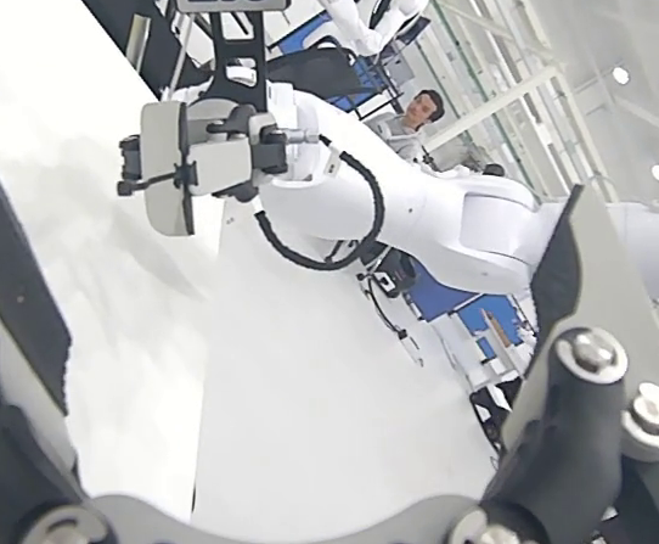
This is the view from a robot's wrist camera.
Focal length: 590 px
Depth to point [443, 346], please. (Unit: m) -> Somewhere near 5.654 m.
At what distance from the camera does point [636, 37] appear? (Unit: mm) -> 5067 mm from the camera.
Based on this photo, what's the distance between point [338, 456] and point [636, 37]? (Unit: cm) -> It comes to 459.7 cm.
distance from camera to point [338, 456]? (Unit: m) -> I'd say 2.711 m.
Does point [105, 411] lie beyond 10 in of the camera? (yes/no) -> yes
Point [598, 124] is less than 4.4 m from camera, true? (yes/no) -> no
